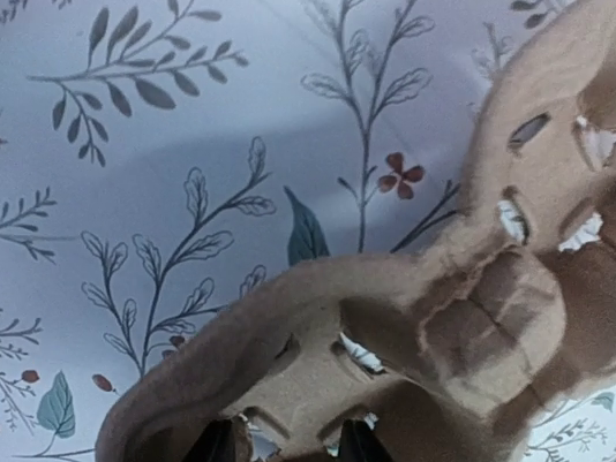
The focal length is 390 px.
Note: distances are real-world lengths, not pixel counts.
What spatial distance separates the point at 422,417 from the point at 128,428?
3.55 inches

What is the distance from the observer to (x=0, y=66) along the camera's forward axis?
0.297ft

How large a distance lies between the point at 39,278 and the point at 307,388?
0.094 m

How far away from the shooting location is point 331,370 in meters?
0.119

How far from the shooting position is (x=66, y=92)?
9.6 cm

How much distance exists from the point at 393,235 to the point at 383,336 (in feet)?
0.102

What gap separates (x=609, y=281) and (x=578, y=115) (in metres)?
0.058

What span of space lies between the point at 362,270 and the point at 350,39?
69 mm

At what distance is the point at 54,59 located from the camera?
9.3cm

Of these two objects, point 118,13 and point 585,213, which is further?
point 585,213

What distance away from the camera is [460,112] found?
0.112 meters

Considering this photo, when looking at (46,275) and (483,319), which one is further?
(46,275)

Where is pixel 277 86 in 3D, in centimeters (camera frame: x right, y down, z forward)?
(-0.8, -4.0, 10.4)

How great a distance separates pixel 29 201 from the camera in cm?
10.1

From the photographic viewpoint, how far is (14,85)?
0.305ft

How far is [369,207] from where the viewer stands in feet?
0.376

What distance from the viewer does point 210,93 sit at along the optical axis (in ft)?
0.336

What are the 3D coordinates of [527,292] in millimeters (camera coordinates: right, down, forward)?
(51, 14, 81)

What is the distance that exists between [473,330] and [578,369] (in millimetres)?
42

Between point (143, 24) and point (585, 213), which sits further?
point (585, 213)

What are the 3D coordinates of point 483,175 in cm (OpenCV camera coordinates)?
(3.5, -1.1, 7.3)
